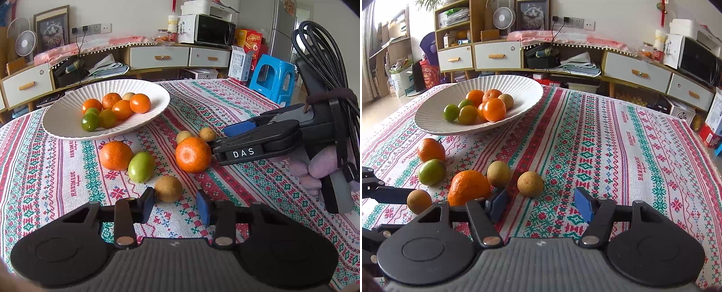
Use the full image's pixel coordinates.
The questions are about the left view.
Estimate the camera's range to the green fruit at column 141, row 166. (Unit: centimetres) Just the number.
16.5

Estimate the camera's range to the white ribbed plate at column 56, row 121. (Unit: centimetres) Just the number.
20.7

How about the green fruit at column 141, row 166, does it exceed 1 centimetre across? Yes or no?
Yes.

